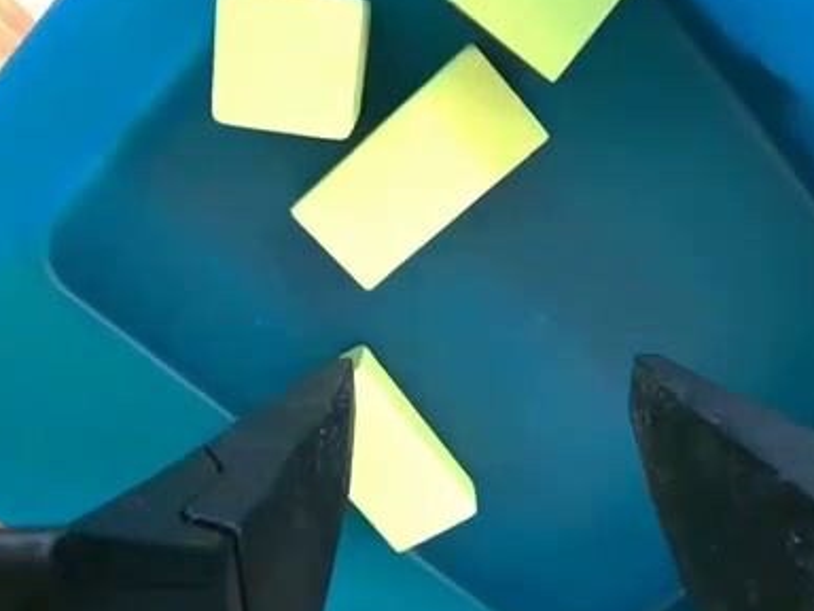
Q1. Suppose the small yellow-green cube near (291,30) stays put and the yellow-green block near (461,130) is blown away from it. Would the yellow-green block near (461,130) drift to the right in the photo? Format: JSON
A1. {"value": "yes"}

Q2. From the viewpoint of someone facing the lens, which side is the yellow-green block near (461,130) on when compared to the small yellow-green cube near (291,30), left or right? Format: JSON
A2. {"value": "left"}

